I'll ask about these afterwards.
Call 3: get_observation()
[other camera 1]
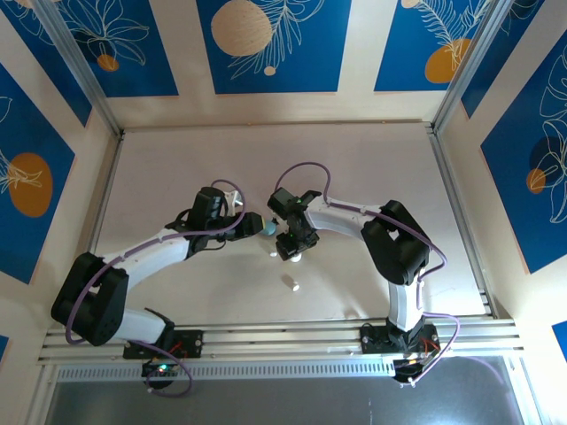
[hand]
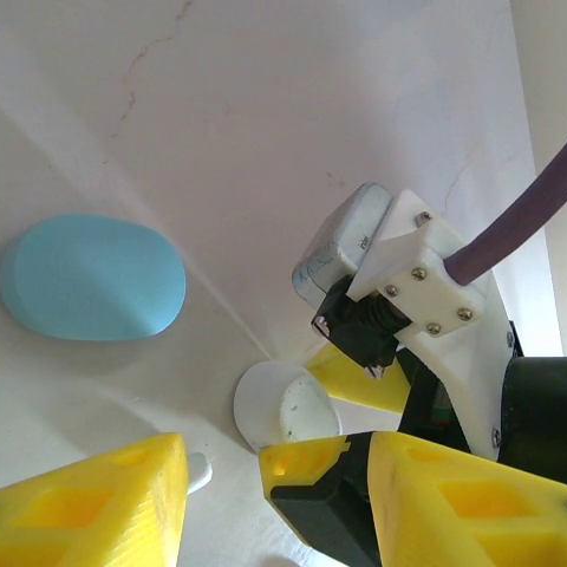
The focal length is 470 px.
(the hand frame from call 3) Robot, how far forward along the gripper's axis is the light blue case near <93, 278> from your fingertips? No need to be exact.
About 6 centimeters.
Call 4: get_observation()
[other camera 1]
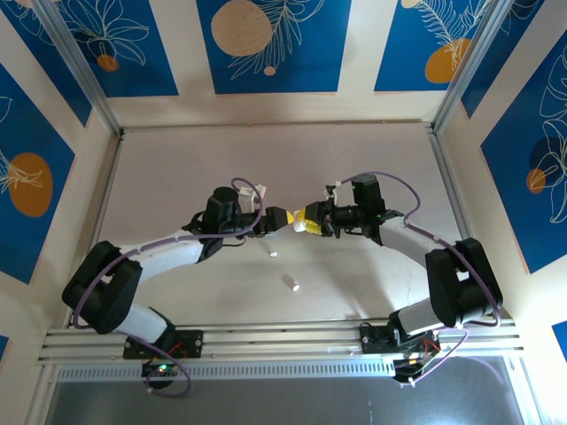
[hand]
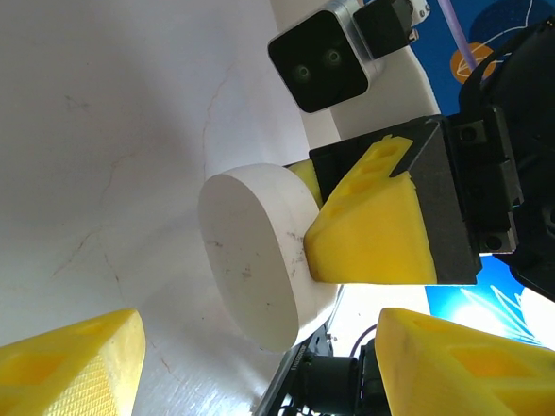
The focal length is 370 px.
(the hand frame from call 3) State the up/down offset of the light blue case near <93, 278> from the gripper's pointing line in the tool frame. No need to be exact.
Jog 1 centimeter up.
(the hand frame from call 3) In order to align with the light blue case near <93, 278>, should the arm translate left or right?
Left, I think.
